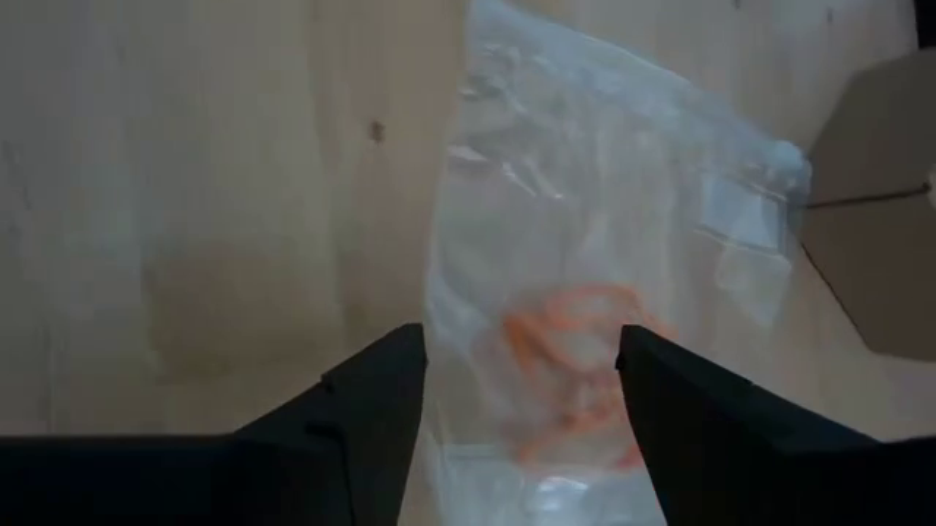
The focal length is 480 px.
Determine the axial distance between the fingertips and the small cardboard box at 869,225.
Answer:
Approx. 8.8 cm.
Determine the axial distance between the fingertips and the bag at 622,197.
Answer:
Approx. 7.6 cm.
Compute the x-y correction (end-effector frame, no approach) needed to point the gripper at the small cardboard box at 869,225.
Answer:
Right by 14.9 cm and up by 0.4 cm.
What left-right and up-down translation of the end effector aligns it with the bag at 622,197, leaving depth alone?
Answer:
Right by 4.4 cm and up by 1.7 cm.
